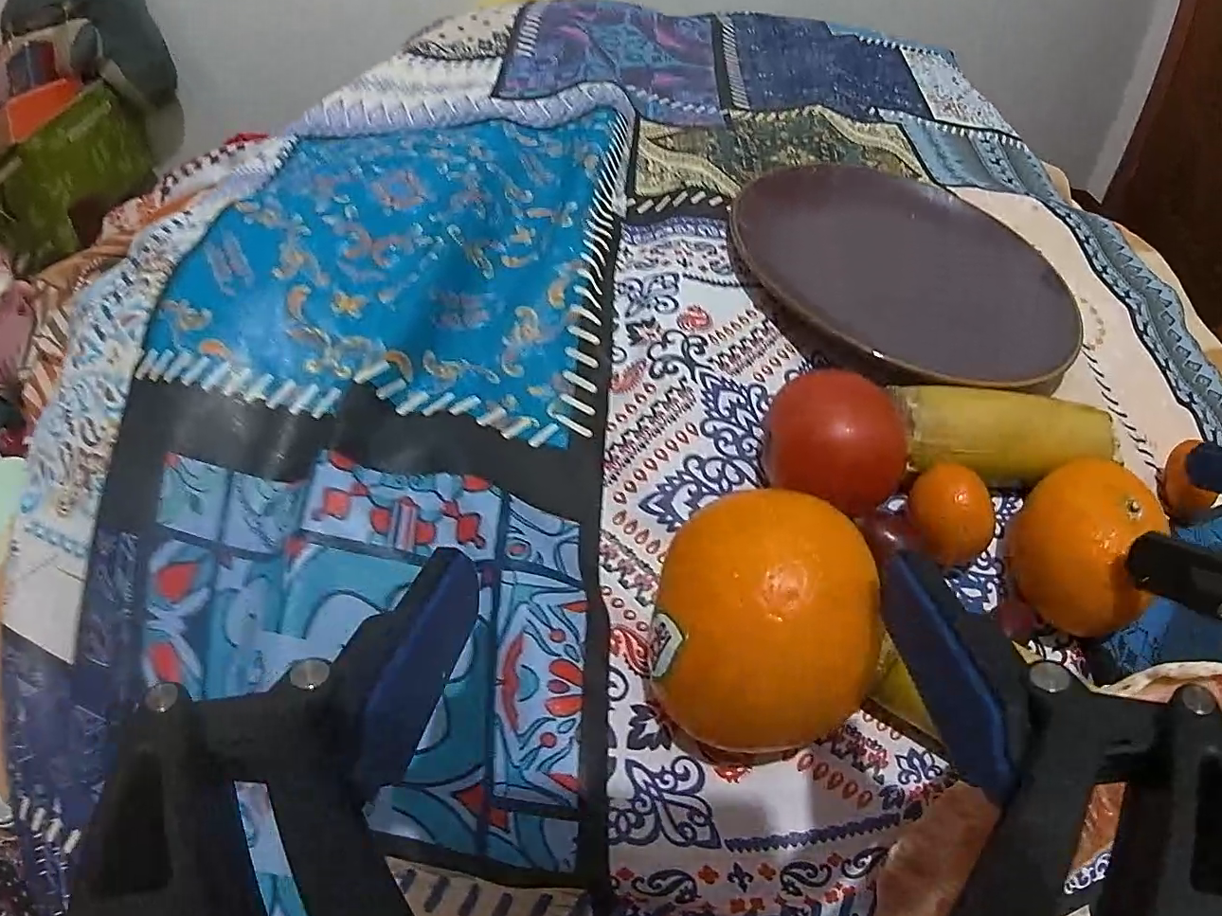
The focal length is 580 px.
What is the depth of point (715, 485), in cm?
19.4
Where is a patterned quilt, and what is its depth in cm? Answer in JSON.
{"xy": [375, 260], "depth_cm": 22.5}
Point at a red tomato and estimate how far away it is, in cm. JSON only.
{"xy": [835, 438], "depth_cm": 17.1}
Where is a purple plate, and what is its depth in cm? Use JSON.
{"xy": [906, 271], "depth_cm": 28.5}
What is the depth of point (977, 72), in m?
1.384
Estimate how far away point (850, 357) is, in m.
0.234
